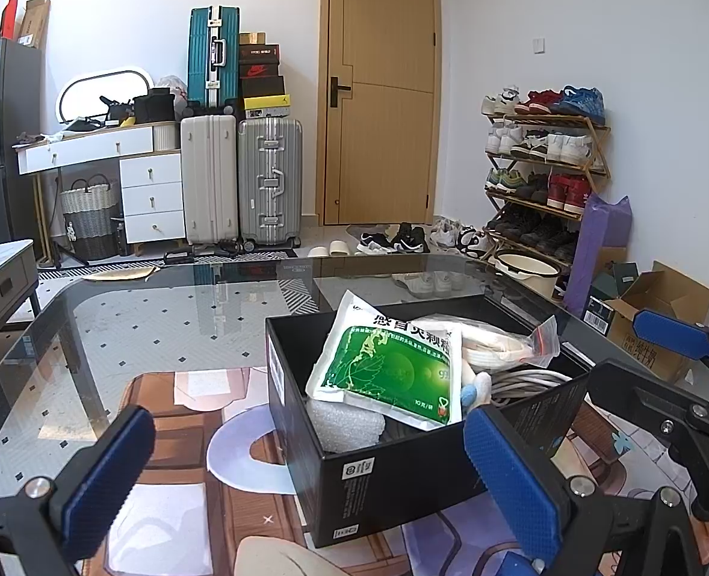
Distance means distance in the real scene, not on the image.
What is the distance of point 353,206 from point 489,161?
3.321 feet

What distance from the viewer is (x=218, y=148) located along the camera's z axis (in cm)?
173.0

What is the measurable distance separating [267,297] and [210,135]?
1597mm

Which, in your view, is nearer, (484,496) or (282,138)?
(484,496)

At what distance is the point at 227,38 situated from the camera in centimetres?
155.3

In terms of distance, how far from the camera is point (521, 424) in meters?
0.17

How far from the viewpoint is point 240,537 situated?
151mm

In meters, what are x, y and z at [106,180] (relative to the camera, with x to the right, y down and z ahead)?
(-1.364, -0.623, 1.665)

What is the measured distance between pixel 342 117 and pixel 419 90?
64.4 centimetres

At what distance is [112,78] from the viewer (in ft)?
5.35

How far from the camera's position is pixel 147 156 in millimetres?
1632

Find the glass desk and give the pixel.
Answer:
(85,333)

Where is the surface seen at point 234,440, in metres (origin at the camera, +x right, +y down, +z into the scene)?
(-0.076, 0.100, 0.217)

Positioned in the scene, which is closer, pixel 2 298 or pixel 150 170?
pixel 2 298

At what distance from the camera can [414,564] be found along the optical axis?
0.479 ft

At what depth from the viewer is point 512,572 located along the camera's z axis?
0.14 meters

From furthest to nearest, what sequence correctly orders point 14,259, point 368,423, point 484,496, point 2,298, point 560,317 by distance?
point 14,259
point 2,298
point 560,317
point 484,496
point 368,423

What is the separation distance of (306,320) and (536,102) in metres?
1.77
